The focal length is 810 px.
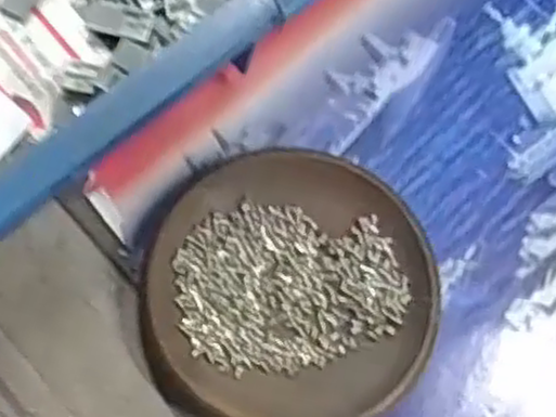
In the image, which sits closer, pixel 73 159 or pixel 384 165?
pixel 73 159

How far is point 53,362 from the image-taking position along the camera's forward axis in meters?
0.32

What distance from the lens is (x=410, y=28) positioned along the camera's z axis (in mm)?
372

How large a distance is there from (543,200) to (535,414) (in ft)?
0.29

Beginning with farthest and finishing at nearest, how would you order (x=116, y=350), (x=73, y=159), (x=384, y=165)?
(x=384, y=165) > (x=116, y=350) > (x=73, y=159)

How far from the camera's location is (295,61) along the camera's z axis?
0.36 meters

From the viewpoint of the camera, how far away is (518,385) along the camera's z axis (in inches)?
13.40

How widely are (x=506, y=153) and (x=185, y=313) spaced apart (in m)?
0.15

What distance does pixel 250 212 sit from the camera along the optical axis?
334mm

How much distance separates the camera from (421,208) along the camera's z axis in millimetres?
353

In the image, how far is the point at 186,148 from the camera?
0.35 meters

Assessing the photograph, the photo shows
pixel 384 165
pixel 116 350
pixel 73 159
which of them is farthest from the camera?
pixel 384 165

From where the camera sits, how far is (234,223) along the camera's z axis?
0.33 metres

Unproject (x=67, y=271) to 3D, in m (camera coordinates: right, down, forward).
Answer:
(-0.088, 0.026, 0.328)

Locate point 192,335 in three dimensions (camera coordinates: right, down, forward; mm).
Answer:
(-34, 50, 316)

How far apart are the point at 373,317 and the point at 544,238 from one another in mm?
84

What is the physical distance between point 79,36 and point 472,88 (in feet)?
0.56

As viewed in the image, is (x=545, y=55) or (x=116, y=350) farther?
(x=545, y=55)

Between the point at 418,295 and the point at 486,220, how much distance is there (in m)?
0.05

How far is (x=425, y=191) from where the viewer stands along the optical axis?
0.36 metres

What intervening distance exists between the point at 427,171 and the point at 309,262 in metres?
0.07

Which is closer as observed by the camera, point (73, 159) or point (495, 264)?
point (73, 159)

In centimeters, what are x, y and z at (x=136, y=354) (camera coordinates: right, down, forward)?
(-5.8, 6.0, 32.3)
